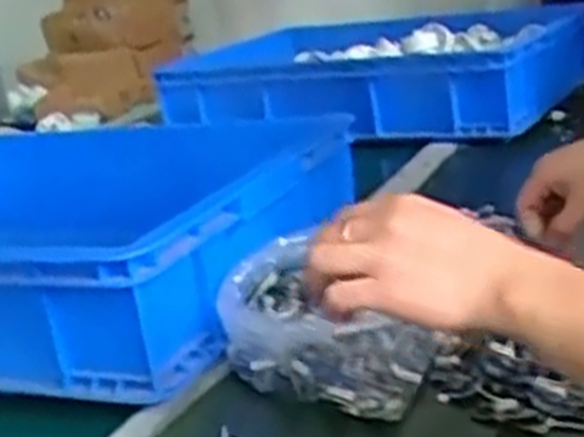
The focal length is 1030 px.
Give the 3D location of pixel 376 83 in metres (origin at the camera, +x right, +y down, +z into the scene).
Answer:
(0.116, -0.185, 1.407)

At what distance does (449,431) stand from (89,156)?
2.181 feet

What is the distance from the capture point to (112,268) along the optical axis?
705 mm

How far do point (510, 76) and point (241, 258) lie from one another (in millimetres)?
631

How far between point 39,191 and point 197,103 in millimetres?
393

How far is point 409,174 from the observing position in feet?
3.851

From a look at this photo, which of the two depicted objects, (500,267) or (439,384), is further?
(439,384)

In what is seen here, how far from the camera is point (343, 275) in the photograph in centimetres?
58.8

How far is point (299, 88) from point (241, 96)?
0.328 ft

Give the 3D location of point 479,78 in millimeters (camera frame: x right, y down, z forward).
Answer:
(244, -183, 1324)

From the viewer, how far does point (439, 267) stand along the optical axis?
0.578 metres

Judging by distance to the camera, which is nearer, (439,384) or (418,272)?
(418,272)

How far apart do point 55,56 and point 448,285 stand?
65.64 inches

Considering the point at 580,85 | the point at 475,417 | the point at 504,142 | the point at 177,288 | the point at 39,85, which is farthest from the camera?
the point at 39,85

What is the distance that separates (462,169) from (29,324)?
668 mm

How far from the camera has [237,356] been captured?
0.762 metres

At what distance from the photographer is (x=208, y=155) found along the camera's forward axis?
114.3 centimetres

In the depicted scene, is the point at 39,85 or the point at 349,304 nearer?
the point at 349,304

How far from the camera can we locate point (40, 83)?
208.7 cm

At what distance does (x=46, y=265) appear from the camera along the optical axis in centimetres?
72.1

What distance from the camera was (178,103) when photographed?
63.16 inches

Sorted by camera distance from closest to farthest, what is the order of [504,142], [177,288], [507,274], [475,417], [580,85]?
[507,274] → [475,417] → [177,288] → [504,142] → [580,85]
